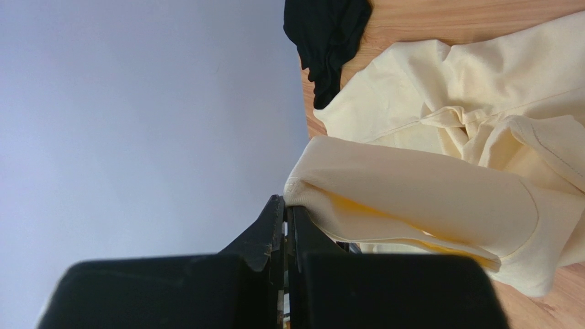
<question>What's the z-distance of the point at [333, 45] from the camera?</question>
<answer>0.506 m</answer>
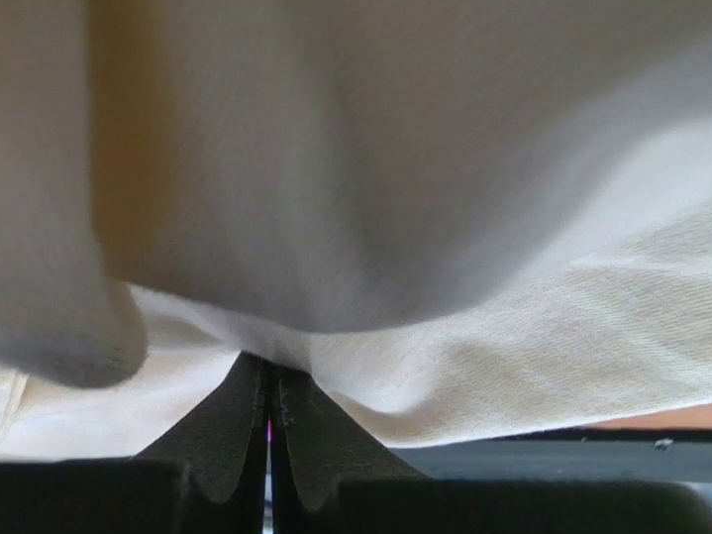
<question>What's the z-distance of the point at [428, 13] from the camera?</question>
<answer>0.080 m</answer>
